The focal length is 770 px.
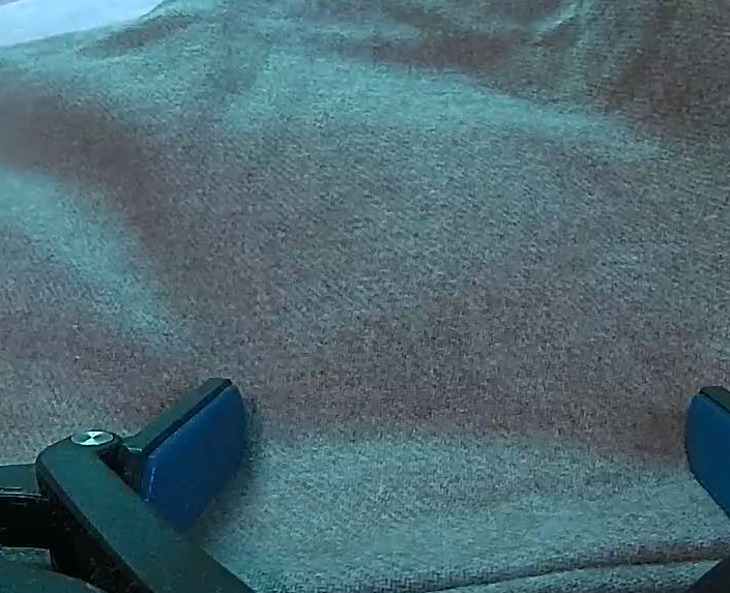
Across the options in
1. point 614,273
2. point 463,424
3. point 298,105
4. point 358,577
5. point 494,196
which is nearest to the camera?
point 358,577

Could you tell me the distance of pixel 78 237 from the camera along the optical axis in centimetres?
18.8

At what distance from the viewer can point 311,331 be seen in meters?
0.16

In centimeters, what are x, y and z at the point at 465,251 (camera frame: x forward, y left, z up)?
(17.1, -2.2, 1.0)

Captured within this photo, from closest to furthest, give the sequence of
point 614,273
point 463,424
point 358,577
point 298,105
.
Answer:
point 358,577
point 463,424
point 614,273
point 298,105

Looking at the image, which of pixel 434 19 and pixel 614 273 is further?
pixel 434 19

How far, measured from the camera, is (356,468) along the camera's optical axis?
0.14 m

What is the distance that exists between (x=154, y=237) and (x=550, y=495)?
11.1cm

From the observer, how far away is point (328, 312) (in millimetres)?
162

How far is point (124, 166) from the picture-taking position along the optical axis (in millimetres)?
205

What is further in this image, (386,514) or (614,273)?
(614,273)

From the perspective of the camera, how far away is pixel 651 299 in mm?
155

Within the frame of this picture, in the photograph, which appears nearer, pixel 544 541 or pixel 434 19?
pixel 544 541

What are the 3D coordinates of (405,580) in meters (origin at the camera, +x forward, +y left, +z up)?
(0.117, -0.005, -0.045)

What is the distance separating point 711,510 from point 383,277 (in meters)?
0.08

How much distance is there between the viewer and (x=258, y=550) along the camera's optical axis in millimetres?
124

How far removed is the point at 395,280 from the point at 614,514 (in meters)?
0.07

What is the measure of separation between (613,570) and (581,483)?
1.9 centimetres

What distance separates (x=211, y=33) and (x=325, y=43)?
41 mm

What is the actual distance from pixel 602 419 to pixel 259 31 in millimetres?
173

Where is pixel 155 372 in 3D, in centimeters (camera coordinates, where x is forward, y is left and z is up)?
(15.5, 4.3, -1.6)

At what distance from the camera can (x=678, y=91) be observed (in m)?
0.19

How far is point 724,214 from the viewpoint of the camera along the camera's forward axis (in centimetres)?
16.7
